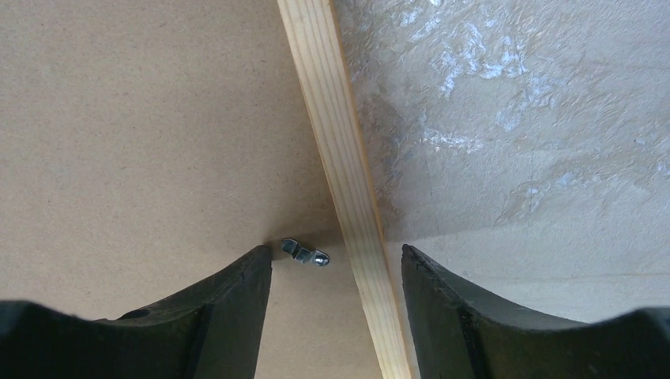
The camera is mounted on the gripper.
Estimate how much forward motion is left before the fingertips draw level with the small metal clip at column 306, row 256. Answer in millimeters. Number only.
5
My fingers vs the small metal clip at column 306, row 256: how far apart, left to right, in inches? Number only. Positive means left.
+0.6
